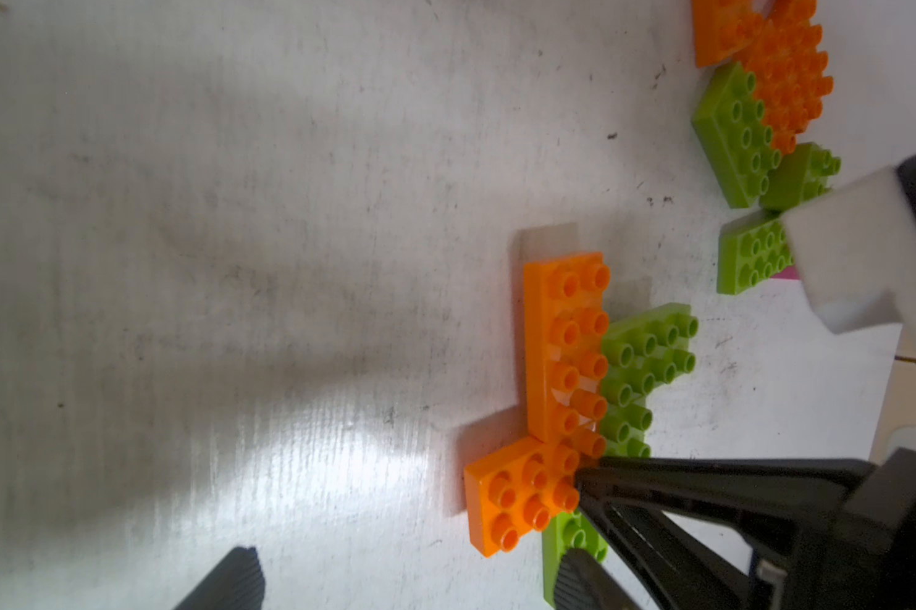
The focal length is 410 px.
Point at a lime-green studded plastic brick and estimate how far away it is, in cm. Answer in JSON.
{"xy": [735, 134], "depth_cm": 19.7}
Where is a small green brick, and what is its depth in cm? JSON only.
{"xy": [755, 252], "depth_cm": 22.3}
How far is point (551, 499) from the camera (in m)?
0.162
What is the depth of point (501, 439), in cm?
16.9
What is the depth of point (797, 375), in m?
0.318
